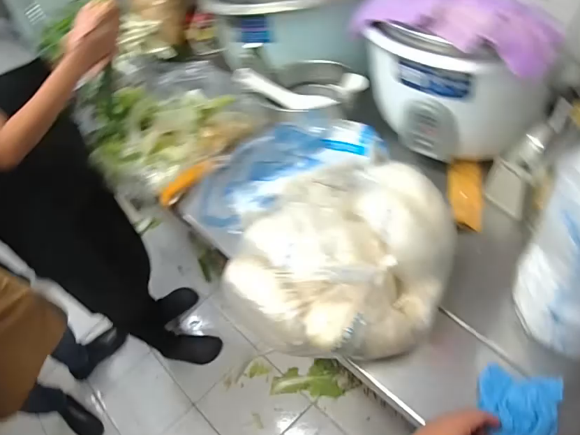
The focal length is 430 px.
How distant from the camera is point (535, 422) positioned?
0.411m

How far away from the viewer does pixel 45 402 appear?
4.239 ft

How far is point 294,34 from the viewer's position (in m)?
0.833

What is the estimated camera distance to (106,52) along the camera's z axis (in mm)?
668

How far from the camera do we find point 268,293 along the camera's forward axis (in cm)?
51.4

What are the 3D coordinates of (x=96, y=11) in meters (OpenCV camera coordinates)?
(-0.320, -0.350, 0.597)

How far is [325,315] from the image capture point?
1.604 feet

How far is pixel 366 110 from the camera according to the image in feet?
2.542

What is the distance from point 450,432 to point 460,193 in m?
0.417

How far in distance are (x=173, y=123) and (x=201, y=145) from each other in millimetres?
103

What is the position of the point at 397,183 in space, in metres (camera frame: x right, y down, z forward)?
(0.142, -0.047, 0.556)

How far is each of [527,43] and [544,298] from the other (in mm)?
395

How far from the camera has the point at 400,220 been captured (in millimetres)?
511

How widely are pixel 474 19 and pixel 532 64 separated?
11.1 cm

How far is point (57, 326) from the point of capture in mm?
1116

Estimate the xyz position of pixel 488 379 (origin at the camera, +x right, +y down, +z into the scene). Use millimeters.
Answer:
(250, 199, 470)
